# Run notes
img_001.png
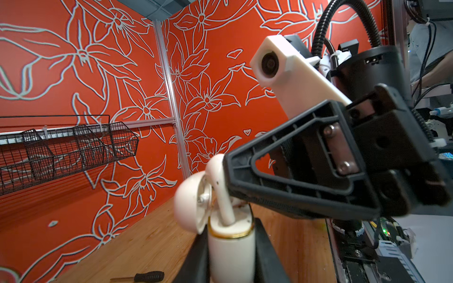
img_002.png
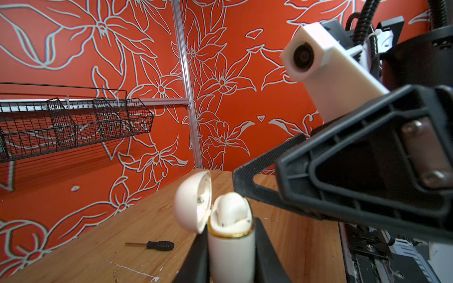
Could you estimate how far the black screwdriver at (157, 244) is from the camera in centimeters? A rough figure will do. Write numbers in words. forty-one centimetres
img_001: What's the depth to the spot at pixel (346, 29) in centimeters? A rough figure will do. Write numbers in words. sixty centimetres
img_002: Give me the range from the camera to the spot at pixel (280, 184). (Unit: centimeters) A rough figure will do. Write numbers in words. six centimetres
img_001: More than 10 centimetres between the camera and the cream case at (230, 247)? no
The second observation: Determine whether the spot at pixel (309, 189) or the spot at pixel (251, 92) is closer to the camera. the spot at pixel (309, 189)
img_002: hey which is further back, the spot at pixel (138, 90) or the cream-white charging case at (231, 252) the spot at pixel (138, 90)
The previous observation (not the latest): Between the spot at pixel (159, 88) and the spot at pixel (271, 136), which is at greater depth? the spot at pixel (159, 88)
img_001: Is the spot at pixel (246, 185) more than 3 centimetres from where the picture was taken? yes
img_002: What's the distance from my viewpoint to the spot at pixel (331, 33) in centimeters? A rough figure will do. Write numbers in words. twelve centimetres
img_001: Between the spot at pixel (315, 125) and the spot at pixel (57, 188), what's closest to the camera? the spot at pixel (315, 125)
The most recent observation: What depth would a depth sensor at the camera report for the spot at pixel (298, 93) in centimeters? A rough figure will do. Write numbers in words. seventy centimetres
